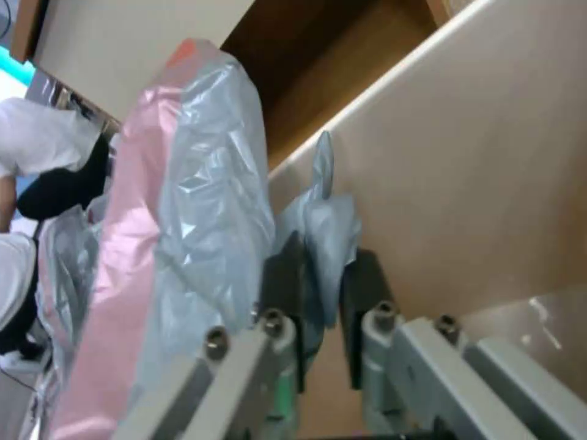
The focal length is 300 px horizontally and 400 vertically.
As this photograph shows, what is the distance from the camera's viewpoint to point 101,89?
382 mm

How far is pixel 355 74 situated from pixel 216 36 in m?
0.25

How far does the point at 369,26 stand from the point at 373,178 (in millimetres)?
379

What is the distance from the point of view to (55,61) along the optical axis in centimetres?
35.3

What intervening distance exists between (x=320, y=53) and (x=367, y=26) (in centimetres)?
10.4

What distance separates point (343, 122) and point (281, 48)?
0.57 meters

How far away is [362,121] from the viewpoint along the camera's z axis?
0.19 m

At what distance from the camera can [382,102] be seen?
0.588ft

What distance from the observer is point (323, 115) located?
520 mm

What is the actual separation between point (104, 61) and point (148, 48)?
58 millimetres

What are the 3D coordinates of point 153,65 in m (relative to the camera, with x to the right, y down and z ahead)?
(-0.170, -0.144, 0.362)

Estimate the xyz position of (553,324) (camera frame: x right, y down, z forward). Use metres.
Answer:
(0.249, 0.073, 0.284)

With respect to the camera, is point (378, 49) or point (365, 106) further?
point (378, 49)

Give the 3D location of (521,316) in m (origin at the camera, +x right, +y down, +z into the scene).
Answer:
(0.224, 0.069, 0.290)

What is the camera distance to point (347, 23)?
551 mm

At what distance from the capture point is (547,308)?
0.946 feet

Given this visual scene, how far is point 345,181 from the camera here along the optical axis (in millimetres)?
215

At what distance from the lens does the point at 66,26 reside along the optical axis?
12.80 inches

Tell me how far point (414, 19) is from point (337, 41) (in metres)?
0.15
